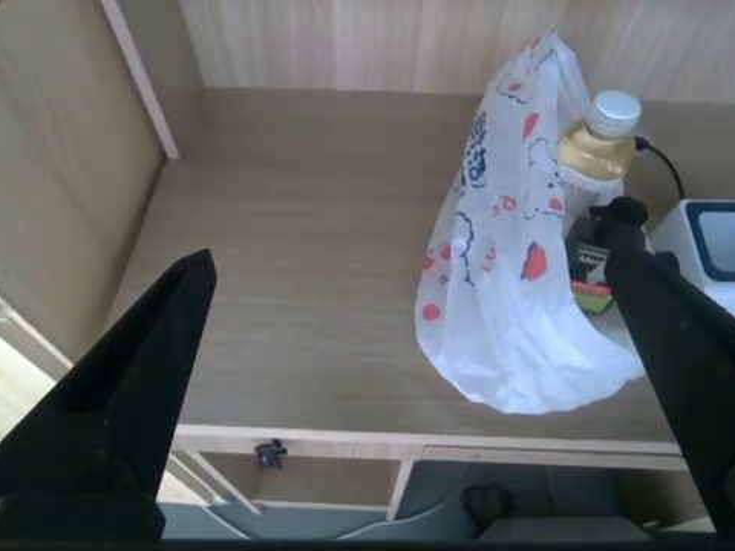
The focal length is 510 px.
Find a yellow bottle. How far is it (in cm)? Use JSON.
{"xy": [597, 152], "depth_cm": 42.4}
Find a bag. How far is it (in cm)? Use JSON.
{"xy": [512, 343], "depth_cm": 39.1}
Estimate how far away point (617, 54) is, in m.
0.626
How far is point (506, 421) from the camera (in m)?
0.436
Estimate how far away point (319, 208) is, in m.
0.574
